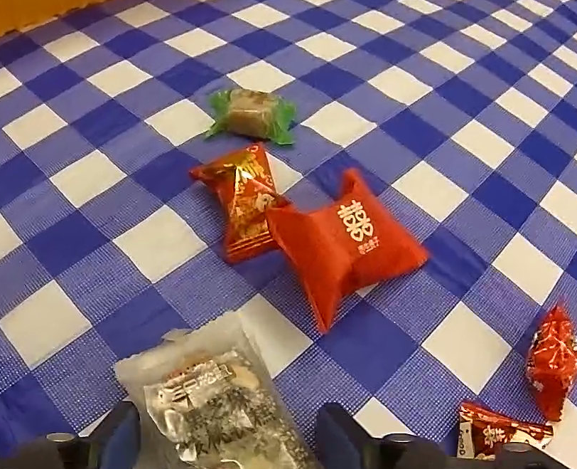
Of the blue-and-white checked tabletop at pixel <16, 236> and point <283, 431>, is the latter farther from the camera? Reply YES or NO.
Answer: NO.
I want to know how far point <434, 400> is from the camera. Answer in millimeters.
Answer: 174
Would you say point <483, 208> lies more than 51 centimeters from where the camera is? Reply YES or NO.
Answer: NO.
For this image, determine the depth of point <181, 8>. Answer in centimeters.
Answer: 33.1
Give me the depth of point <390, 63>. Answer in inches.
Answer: 11.8
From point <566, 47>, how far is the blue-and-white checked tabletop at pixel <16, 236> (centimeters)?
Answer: 39.6
